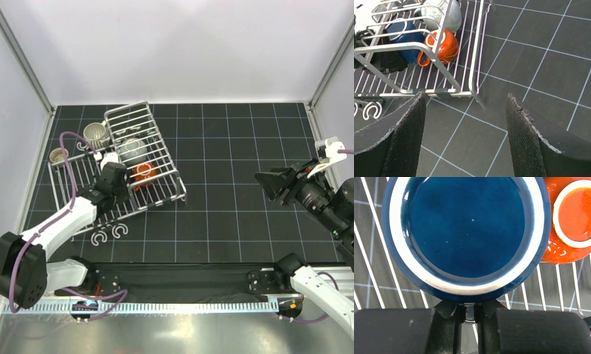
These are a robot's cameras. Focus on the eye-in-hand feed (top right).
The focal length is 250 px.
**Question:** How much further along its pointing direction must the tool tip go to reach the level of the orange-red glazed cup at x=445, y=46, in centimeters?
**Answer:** The orange-red glazed cup at x=445, y=46 is 32.6 centimeters ahead.

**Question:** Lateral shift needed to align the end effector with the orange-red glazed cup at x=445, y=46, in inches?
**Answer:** Estimate: 2.1 inches to the left.

